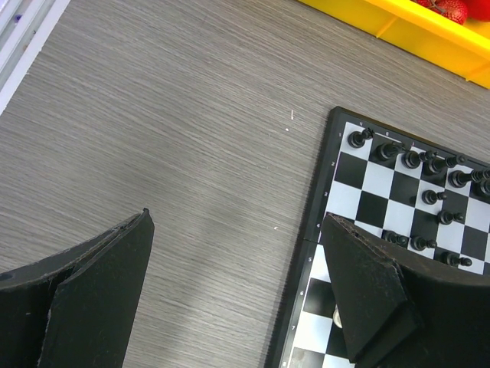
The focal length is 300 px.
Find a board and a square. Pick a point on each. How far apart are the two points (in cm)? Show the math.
Board: pixel (377, 193), depth ~ 30.2 cm
Square: pixel (371, 211), depth ~ 29.8 cm
Offset across the image ~ 1.9 cm
Depth offset = 30.2 - 29.8 = 0.4 cm
Total distance = sqrt(offset across the image**2 + depth offset**2) = sqrt(1.9**2 + 0.4**2) = 1.9 cm
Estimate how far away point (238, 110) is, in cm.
30.2
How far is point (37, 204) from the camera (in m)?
0.256
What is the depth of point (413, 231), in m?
0.304
